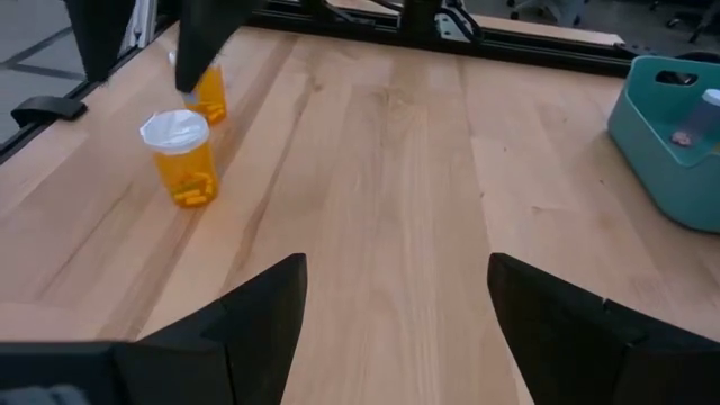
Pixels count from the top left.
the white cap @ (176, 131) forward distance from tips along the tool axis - 16.4 cm
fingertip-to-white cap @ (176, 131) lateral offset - Left: 14.4 cm
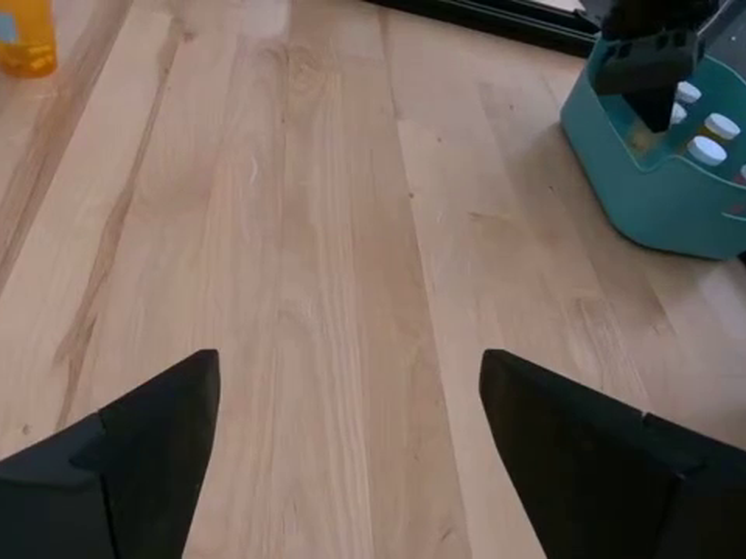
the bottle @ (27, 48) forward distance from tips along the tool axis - 27.3 cm
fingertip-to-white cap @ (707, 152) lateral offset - Right: 29.9 cm
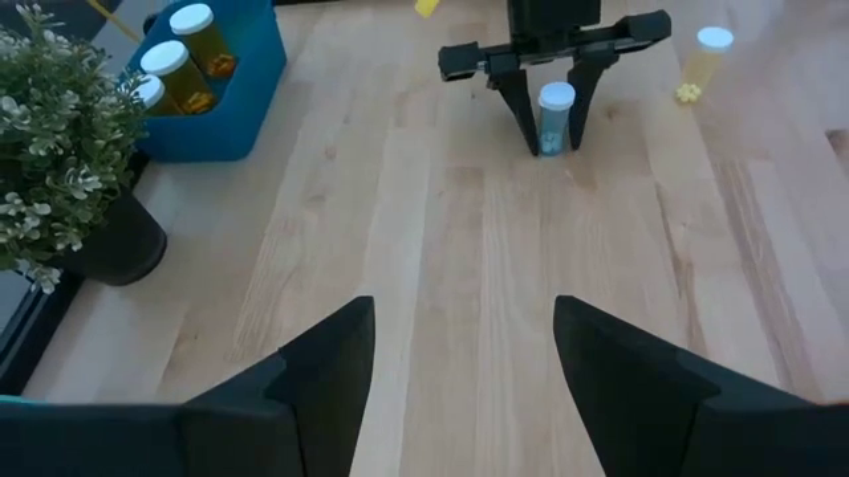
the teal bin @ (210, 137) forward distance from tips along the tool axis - 30.4 cm
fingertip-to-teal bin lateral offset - Left: 21.1 cm
